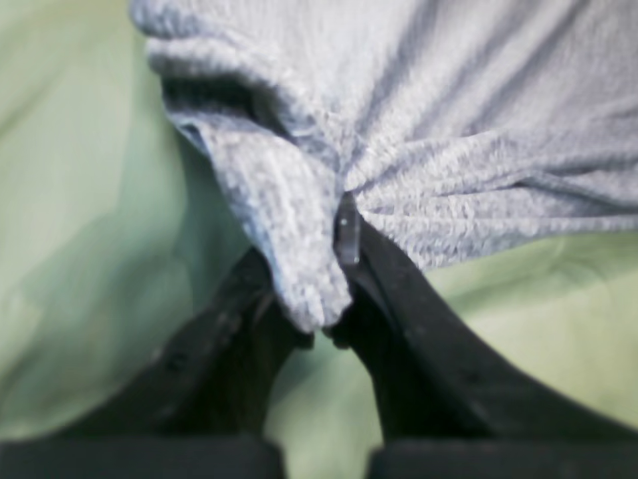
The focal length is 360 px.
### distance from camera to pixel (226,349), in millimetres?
around 66 mm

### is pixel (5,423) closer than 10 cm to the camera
no

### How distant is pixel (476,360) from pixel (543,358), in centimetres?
around 16.7 cm

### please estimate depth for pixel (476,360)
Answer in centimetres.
around 5.9 cm

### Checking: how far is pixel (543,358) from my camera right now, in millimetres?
around 190 mm

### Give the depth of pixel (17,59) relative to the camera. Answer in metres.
around 0.175 m

